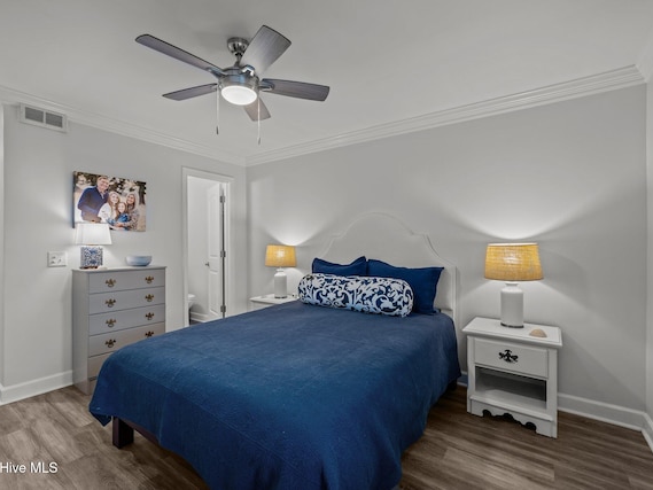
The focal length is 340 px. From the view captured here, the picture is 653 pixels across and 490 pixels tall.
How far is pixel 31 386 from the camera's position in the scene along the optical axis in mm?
2760

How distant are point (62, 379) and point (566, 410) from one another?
163 inches

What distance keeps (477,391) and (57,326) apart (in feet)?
11.5

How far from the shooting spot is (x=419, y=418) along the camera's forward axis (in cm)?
183

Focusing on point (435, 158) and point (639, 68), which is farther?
point (435, 158)

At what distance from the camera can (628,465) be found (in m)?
1.94

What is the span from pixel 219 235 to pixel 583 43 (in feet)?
14.1

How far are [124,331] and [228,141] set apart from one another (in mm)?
2329

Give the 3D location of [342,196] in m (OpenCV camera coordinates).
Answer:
(0.18, -0.54, 3.79)

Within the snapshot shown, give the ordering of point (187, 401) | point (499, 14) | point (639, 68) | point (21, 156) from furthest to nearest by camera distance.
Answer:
point (21, 156) → point (639, 68) → point (499, 14) → point (187, 401)

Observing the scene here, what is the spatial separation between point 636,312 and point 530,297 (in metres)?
0.62

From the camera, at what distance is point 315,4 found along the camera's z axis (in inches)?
68.0

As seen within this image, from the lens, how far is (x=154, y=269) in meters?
3.29

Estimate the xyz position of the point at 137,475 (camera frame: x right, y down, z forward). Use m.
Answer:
(-1.01, 1.23, 1.79)

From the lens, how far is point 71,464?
1.90 m

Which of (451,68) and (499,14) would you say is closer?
(499,14)

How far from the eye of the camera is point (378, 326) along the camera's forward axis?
92.2 inches

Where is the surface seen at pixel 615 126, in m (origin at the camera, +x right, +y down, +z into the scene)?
(2.04, -0.84, 2.44)

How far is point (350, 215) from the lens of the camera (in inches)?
147

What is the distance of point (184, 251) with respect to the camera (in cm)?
390

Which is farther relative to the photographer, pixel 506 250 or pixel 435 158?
pixel 435 158

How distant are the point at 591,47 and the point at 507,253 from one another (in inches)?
53.4

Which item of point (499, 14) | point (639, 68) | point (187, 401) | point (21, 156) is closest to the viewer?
point (187, 401)
